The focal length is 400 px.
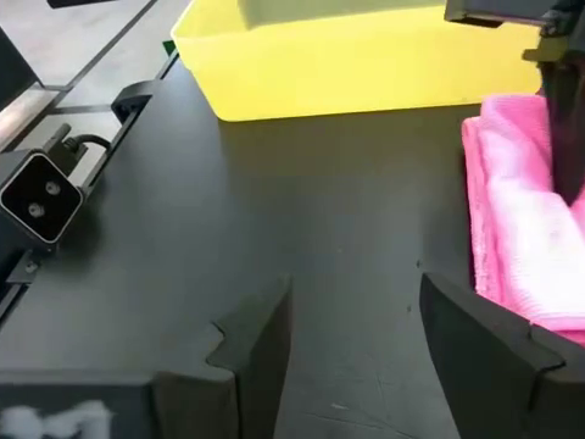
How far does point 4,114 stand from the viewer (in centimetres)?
224.7

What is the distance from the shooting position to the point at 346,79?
26.2 centimetres

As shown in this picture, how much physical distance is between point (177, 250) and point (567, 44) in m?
0.213

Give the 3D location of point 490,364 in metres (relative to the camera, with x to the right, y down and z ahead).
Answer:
(0.035, 0.026, 0.068)

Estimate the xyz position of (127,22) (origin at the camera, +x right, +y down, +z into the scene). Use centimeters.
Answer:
(-118.1, -141.4, 291.6)

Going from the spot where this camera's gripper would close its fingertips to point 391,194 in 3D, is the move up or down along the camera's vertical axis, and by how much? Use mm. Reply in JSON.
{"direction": "up", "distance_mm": 34}

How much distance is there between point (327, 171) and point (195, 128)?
0.119m

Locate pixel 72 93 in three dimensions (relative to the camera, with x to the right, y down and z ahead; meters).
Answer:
(-1.258, -0.724, 2.348)

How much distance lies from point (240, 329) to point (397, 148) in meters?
0.207

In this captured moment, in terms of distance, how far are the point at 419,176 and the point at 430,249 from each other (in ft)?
0.175

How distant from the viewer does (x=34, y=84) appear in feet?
7.973

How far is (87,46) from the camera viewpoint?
271.6cm

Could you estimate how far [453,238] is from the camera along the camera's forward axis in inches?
7.90

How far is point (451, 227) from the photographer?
0.206 meters

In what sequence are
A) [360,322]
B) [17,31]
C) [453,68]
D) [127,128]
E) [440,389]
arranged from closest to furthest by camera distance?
[440,389], [360,322], [453,68], [127,128], [17,31]

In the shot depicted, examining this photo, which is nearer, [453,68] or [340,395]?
[340,395]

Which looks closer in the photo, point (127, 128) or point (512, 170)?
point (512, 170)

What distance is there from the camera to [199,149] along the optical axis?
0.292m

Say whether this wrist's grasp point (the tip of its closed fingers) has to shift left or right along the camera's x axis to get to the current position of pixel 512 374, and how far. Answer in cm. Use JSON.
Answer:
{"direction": "right", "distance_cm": 1.8}

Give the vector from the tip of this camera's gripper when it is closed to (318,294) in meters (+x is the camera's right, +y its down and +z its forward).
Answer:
(-0.004, 0.018, 0.088)

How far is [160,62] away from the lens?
2.387m

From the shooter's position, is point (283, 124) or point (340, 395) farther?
point (283, 124)

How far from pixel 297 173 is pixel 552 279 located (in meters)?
0.155

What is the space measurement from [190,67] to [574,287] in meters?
0.248

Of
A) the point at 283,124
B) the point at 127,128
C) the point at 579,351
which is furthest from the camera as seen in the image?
the point at 127,128

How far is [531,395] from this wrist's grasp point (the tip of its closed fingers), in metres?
0.055

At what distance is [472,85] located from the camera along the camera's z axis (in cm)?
25.2
